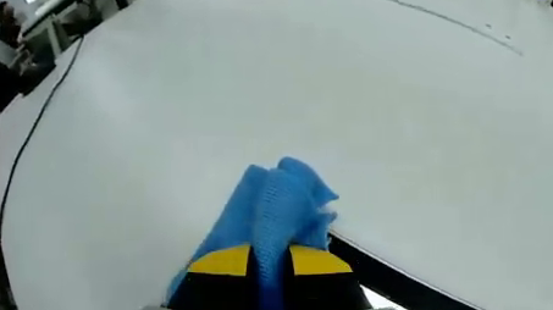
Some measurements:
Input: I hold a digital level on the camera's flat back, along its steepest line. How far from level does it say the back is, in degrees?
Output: 35 degrees
